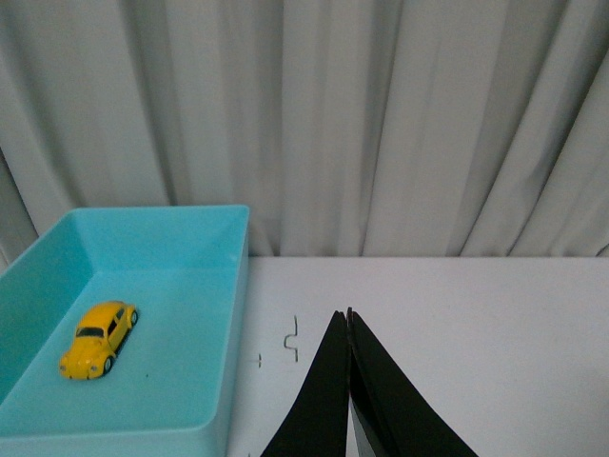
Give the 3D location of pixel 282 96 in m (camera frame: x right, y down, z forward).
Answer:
(-0.027, -0.166, 0.458)

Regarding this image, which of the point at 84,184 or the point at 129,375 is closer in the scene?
the point at 129,375

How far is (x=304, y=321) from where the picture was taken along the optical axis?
472mm

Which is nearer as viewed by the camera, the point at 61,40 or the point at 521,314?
the point at 61,40

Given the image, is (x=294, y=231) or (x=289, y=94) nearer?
(x=289, y=94)

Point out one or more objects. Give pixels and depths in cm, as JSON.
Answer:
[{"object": "yellow beetle toy", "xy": [98, 339], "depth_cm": 39.7}]

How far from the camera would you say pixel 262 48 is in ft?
1.41

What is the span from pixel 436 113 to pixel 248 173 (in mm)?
250

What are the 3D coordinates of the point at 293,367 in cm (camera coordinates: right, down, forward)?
(-1.2, 14.5, 41.1)

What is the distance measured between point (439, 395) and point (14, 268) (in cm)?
46.4

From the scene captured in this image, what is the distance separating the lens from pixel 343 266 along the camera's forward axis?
1.870 ft

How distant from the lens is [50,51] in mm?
423

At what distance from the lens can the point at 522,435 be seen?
0.36 metres

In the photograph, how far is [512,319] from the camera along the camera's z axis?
0.48 meters

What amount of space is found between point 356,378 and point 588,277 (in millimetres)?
636

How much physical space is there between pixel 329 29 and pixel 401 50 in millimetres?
82

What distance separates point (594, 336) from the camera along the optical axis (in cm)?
46.3

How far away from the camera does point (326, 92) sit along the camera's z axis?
446 mm
